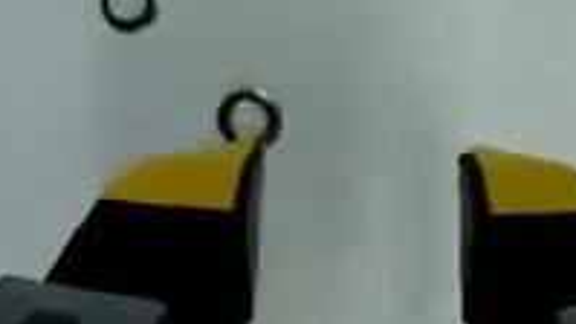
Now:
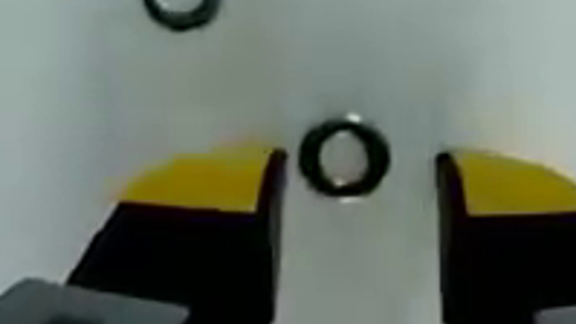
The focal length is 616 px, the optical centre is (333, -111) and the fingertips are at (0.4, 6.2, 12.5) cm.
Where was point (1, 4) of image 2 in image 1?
[2, 22]
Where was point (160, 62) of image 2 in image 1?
[120, 59]
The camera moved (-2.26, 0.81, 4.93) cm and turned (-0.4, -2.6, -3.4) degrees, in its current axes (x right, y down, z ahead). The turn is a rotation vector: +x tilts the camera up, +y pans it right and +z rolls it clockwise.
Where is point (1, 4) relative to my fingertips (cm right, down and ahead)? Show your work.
In image 1: (2, 22)
Lens distortion: too large to triangulate
Depth ≈ 13.5 cm
Right of the camera ≈ -8.2 cm
Down from the camera ≈ 2.9 cm
From the fingertips = (right, down, depth) − fingertips = (-8.2, 2.9, 13.5) − (0.4, 6.2, 12.5) = (-8.6, -3.3, 1.0) cm
Between the fingers? no
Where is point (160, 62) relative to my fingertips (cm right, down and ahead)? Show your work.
In image 1: (120, 59)
Lens distortion: too large to triangulate
Depth ≈ 13.1 cm
Right of the camera ≈ -3.9 cm
Down from the camera ≈ 3.9 cm
From the fingertips = (right, down, depth) − fingertips = (-3.9, 3.9, 13.1) − (0.4, 6.2, 12.5) = (-4.3, -2.3, 0.6) cm
Between the fingers? no
